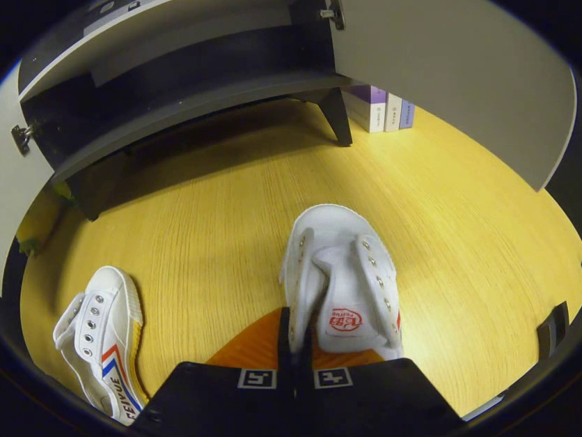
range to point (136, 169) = 38.9 cm
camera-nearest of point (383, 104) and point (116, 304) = point (116, 304)
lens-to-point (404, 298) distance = 16.2 cm
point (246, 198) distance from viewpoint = 27.3 cm
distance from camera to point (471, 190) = 22.5 cm
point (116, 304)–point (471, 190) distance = 43.5 cm
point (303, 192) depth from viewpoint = 26.6 cm
